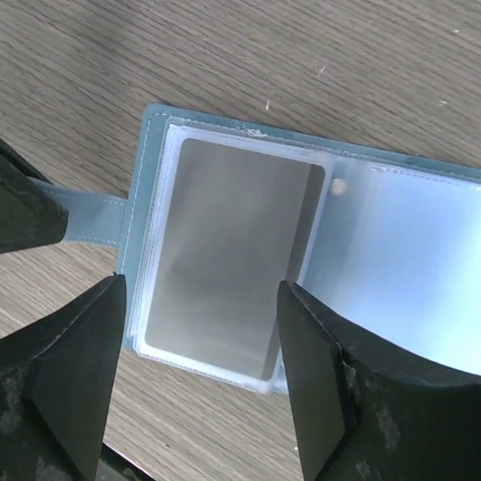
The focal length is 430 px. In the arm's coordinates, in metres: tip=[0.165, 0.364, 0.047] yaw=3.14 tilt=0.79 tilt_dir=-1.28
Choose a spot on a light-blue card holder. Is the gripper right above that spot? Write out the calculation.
Light-blue card holder: at (435, 246)
Where the gripper would land: (214, 277)
Error right in the image ≈ 0.080 m
Error up in the image ≈ 0.015 m
Image right, in the arm's axes = (cos(yaw), sin(yaw)) = (cos(3.14), sin(3.14)) = (-1.000, 0.002)
Image up, in the arm's axes = (-sin(yaw), cos(yaw)) = (-0.002, -1.000)
Move = error right · image right + error up · image up = 0.080 · (-1.000, 0.002) + 0.015 · (-0.002, -1.000) = (-0.080, -0.015) m
Target = tip + move = (0.165, 0.364) + (-0.080, -0.015) = (0.085, 0.349) m
Length of the move = √((-0.080)² + (-0.015)²) = 0.081 m
Lined up (within 0.02 m)? 0.081 ≥ 0.02, so no
